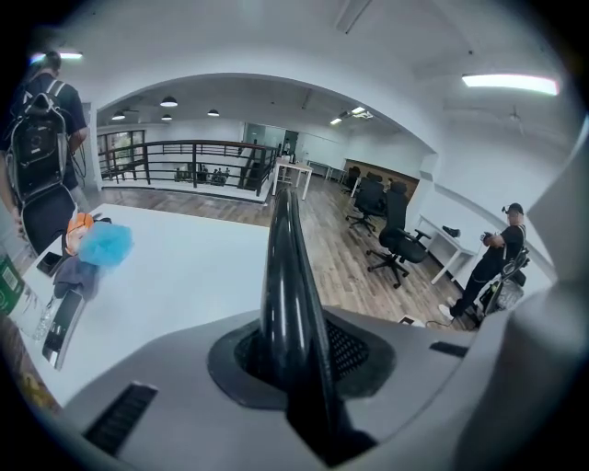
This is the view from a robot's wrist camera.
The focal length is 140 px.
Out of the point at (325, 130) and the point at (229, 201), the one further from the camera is the point at (325, 130).
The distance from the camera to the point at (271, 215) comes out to 2.26 m.
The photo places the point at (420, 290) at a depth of 1.50 m.
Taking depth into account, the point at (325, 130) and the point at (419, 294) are 6.21 m apart.
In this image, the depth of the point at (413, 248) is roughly 1.41 m.
